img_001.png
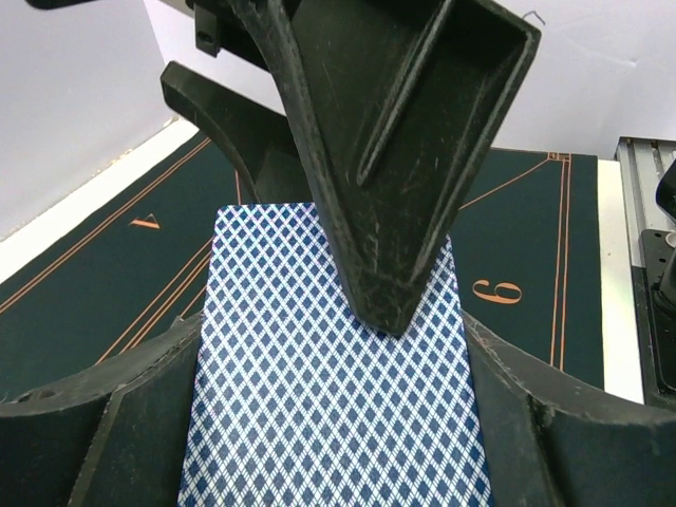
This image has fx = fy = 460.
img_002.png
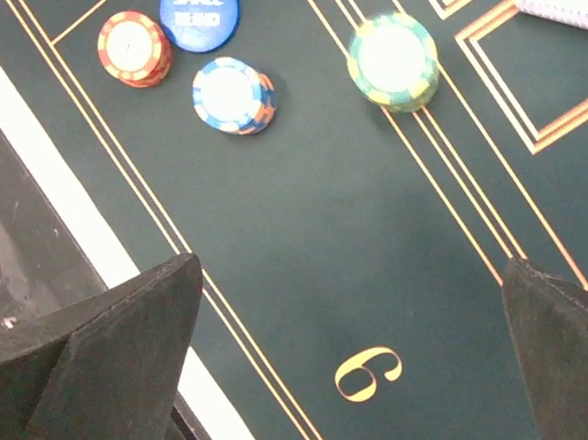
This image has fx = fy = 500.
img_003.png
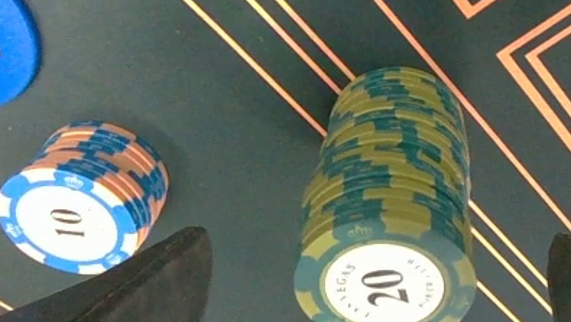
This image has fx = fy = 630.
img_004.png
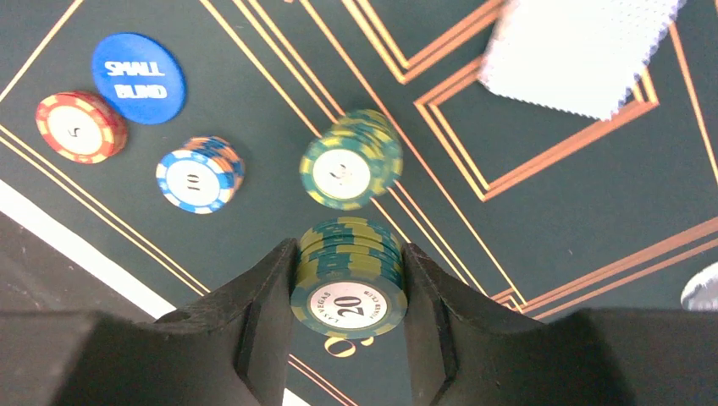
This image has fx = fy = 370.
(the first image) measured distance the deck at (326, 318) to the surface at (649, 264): 42.5 centimeters
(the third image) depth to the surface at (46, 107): 20.3 centimeters
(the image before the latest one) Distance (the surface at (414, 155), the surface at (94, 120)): 10.8 centimeters
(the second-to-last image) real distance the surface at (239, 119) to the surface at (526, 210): 9.7 centimeters
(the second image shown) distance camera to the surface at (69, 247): 35.2 centimeters
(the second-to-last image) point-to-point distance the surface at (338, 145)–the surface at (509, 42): 5.8 centimeters
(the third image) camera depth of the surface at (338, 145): 15.2 centimeters
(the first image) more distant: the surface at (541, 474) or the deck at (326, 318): The deck at (326, 318)
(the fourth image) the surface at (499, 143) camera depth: 21.5 centimeters
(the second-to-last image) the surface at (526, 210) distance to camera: 19.7 centimeters
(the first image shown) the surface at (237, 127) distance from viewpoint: 17.5 centimeters
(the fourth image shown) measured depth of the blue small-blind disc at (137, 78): 19.8 centimeters
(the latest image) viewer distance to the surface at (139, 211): 24.8 centimeters
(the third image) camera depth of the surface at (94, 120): 20.3 centimeters
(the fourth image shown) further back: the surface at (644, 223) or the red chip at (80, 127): The surface at (644, 223)
